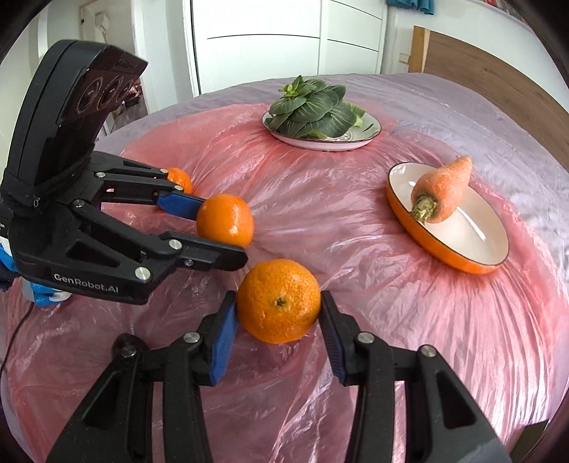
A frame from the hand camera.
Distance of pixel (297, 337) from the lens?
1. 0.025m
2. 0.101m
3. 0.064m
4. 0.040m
2
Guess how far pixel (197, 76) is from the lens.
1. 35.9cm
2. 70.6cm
2
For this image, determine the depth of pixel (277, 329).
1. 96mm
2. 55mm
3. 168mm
1
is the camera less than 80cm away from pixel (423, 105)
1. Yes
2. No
1
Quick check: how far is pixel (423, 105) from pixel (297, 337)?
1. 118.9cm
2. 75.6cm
2
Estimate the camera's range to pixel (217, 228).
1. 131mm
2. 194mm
1
